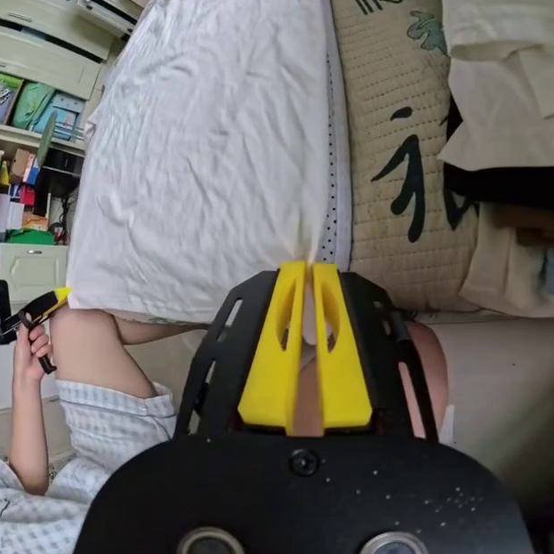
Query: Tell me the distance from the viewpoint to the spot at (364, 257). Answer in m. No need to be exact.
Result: 0.20 meters
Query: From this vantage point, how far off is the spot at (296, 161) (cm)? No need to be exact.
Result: 20 centimeters
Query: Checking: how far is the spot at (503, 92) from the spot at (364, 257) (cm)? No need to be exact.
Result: 16 centimeters
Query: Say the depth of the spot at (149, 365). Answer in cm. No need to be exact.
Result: 141 centimeters
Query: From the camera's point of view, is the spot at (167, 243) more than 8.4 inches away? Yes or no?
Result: yes
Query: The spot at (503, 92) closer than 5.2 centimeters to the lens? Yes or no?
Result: no
